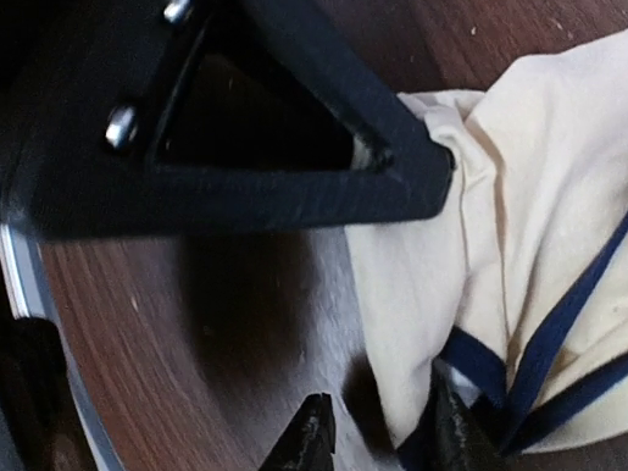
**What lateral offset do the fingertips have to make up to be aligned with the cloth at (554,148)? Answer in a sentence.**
For the fingers to line up with the cloth, the hand should shift 1.5 inches right.

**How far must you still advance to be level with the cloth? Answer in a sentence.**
Counting only the direction the gripper points, the cloth is ahead of the jaw tips by 0.8 inches.

